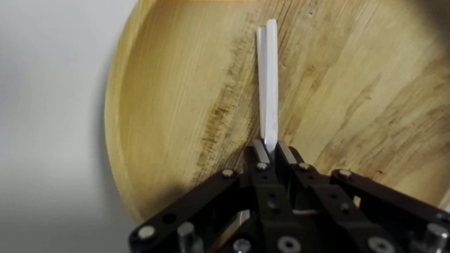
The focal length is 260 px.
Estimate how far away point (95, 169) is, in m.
0.198
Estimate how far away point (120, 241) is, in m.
0.222
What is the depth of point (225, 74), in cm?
17.2
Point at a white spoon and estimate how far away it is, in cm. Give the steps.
Pixel: (270, 84)
Edges: (266, 22), (270, 154)
Apparent span = √((270 - 266)² + (154 - 22)²) = 132 px
True span ≈ 8.3 cm
Depth = focal length · true span / apparent span = 260 · 8.3 / 132 = 16.3 cm
